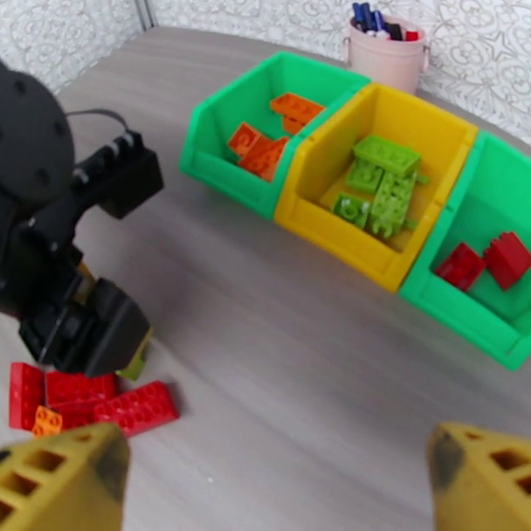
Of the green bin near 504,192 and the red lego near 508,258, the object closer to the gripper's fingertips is the red lego.
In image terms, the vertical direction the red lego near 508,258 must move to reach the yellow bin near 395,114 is up.
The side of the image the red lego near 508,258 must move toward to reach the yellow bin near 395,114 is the left.
